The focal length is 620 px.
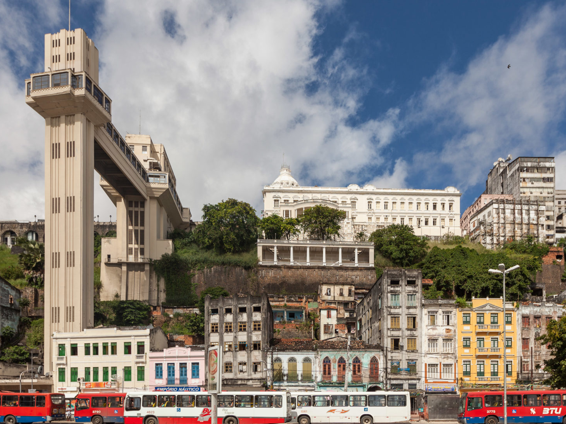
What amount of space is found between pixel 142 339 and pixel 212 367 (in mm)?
33958

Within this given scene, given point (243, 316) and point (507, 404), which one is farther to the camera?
point (243, 316)

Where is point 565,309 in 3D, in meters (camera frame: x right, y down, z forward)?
(30.55, 10.58, 65.19)

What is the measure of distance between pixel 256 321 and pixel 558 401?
31574 millimetres

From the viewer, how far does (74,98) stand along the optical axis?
229ft

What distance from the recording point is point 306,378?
6159 cm

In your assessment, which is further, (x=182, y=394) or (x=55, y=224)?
(x=55, y=224)

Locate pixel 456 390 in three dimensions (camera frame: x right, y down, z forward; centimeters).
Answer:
(1759, 1815, 6163)

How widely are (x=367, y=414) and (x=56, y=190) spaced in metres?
45.9

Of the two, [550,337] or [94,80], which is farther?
[94,80]

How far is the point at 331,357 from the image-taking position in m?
62.0

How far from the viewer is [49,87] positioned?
230 feet

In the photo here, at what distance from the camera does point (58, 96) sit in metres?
69.6

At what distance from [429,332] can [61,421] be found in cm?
3636

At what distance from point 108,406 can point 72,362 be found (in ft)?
67.1

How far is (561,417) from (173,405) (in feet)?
85.8

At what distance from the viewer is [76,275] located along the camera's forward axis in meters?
69.4

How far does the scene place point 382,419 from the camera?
42.9 metres

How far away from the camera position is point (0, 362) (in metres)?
69.1

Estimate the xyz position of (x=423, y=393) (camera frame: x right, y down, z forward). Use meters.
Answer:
(12.92, 16.66, 55.71)

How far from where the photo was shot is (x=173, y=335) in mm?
78418

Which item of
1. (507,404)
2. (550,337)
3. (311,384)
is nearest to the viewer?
(507,404)

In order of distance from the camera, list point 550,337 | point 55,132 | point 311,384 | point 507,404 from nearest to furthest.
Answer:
point 507,404 → point 550,337 → point 311,384 → point 55,132
